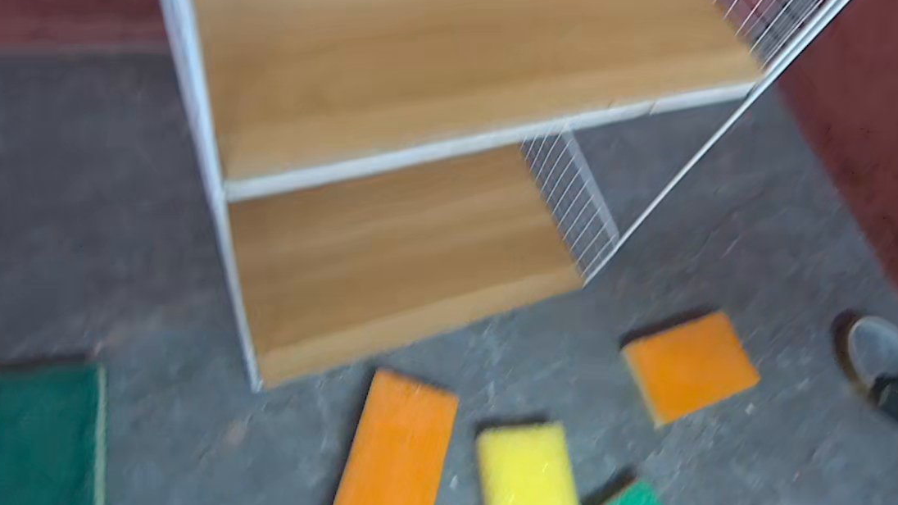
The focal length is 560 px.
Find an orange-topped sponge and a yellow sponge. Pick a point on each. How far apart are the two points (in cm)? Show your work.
Orange-topped sponge: at (387, 495), depth ≈ 38.6 cm
Yellow sponge: at (523, 458), depth ≈ 42.1 cm
Offset across the image ≈ 9.9 cm
Depth offset = 42.1 - 38.6 = 3.5 cm
Total distance = sqrt(offset across the image^2 + depth offset^2) = sqrt(9.9^2 + 3.5^2) = 10.5 cm
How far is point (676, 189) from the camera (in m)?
0.619
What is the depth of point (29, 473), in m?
0.338
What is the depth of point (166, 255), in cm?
44.0
